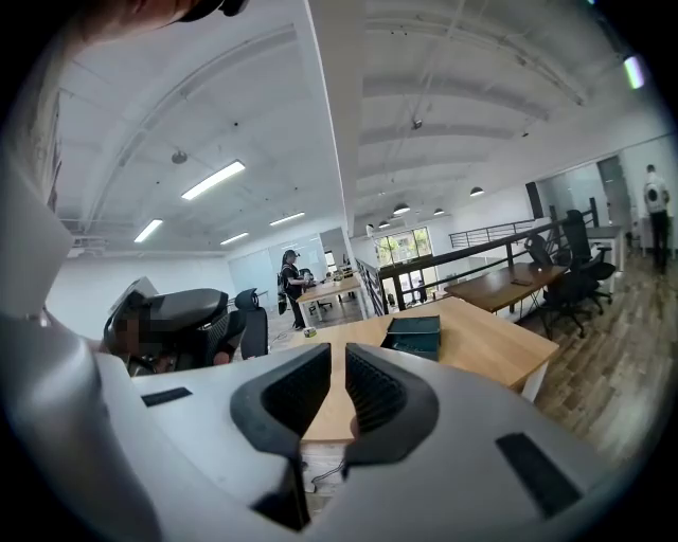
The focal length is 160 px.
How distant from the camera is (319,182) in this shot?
444.4 cm

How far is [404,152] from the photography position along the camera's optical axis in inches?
139.65

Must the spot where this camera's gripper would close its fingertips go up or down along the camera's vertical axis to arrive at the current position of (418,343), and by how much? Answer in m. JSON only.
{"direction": "down", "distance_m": 0.289}

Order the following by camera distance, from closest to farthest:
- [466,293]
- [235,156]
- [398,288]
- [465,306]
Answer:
[465,306] < [466,293] < [398,288] < [235,156]

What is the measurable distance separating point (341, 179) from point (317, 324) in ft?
8.931

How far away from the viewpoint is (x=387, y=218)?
6.692 metres

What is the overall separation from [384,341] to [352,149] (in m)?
1.555

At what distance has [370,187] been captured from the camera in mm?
5117

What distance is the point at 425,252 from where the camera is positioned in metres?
6.751

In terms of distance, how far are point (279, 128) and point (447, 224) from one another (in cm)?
710.6

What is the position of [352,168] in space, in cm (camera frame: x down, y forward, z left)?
(-110.9, 163.5, -14.2)

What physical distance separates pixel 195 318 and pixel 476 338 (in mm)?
867

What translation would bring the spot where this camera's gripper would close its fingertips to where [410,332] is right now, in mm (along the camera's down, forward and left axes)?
(246, 547, -326)

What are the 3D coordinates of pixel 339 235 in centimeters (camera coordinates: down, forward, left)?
(-118.7, 597.6, 0.6)

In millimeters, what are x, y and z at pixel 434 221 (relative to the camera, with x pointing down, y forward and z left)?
(-1996, 6323, -4219)

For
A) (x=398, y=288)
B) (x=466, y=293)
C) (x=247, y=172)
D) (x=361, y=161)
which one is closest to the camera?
(x=466, y=293)

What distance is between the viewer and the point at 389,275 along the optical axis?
4.455 feet

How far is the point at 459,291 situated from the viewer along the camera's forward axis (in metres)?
1.099

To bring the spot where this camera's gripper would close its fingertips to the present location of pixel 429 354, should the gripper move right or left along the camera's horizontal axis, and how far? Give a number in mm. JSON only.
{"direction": "right", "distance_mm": 343}

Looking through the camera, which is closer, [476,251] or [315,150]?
[476,251]

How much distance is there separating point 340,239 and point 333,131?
16.280 feet

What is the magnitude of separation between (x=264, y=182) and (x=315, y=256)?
296.0 centimetres

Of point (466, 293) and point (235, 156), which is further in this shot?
point (235, 156)

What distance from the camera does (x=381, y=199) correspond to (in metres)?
6.046

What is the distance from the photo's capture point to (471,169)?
4.385 metres

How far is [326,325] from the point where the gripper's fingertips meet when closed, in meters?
3.135

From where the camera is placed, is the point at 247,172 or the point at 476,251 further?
the point at 247,172
